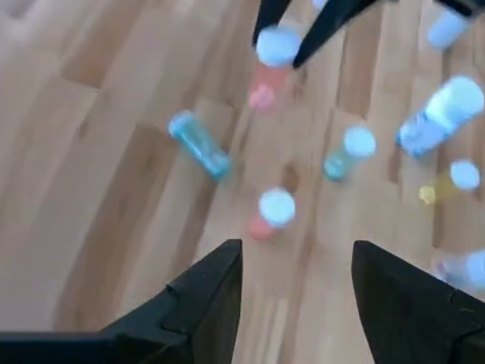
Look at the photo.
Input: Counting pixel columns from the left edge, does the white-capped vial at (357, 149) come after the middle column?
Output: yes
Input: I want to add a text label beside the white-capped vial at (357, 149) on its side away from the gripper. Should it go to the left or right of the white-capped vial at (357, 149)?
Output: right
